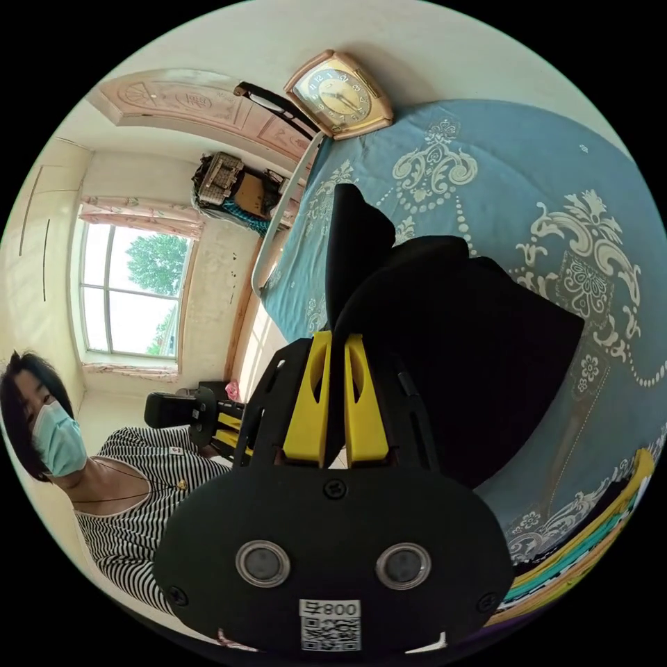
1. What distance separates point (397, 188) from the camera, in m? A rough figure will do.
Looks like 0.44 m.
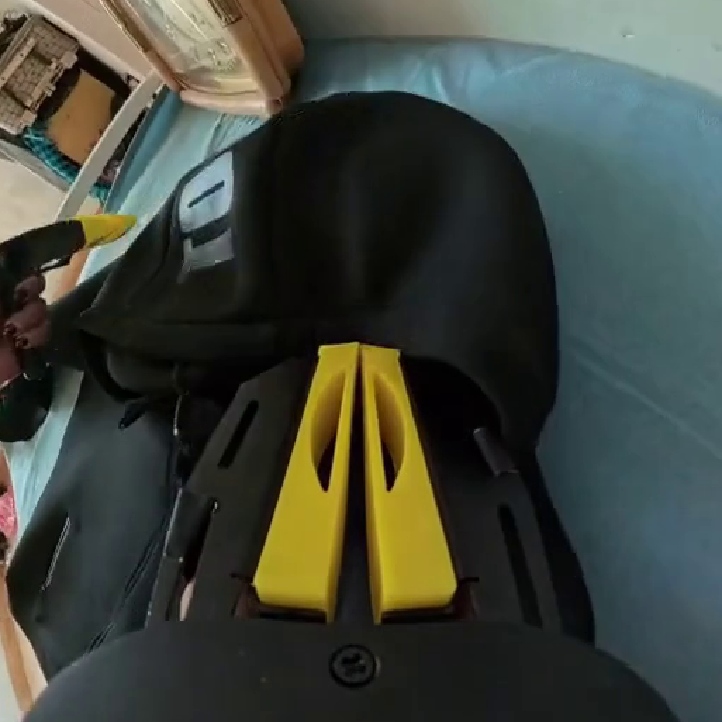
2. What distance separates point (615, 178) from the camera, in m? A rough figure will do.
Looks like 0.24 m.
